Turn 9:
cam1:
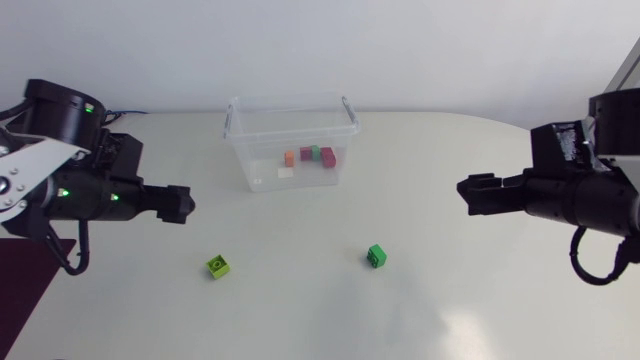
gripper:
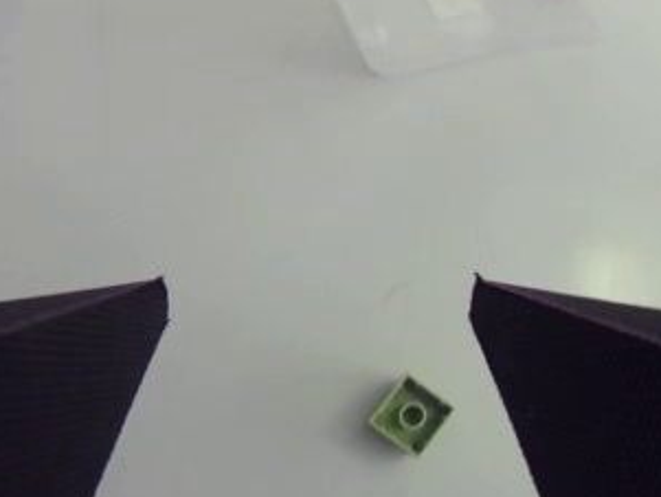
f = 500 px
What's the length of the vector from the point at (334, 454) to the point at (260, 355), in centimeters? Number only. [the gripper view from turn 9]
6.6

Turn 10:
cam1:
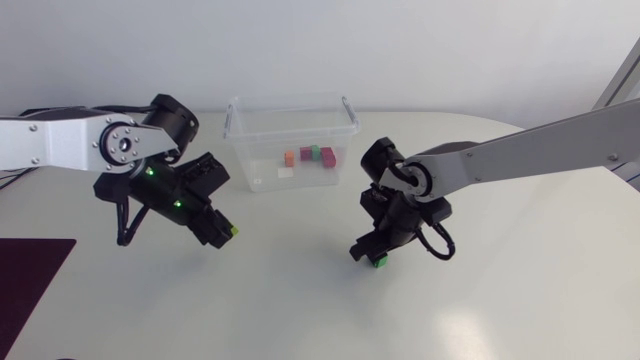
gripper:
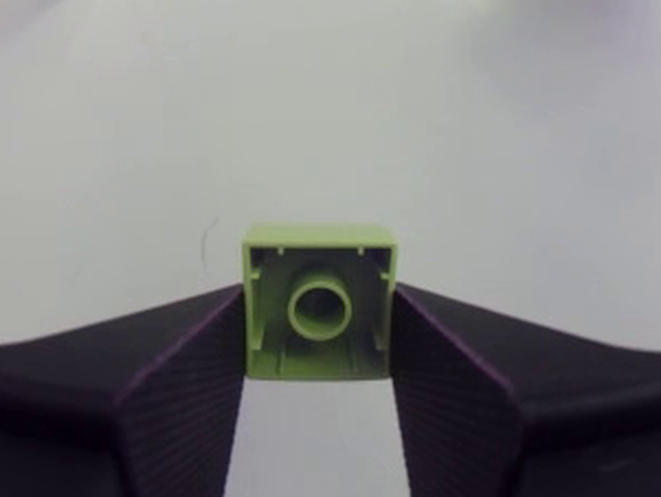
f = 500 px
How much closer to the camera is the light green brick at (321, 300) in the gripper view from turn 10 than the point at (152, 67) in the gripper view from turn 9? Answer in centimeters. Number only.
21.4

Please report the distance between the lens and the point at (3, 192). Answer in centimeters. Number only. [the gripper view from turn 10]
20.0

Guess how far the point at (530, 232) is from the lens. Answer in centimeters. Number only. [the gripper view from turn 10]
20.8

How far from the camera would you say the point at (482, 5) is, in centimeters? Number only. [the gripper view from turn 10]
21.0

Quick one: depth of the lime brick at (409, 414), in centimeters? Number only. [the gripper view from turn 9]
24.0

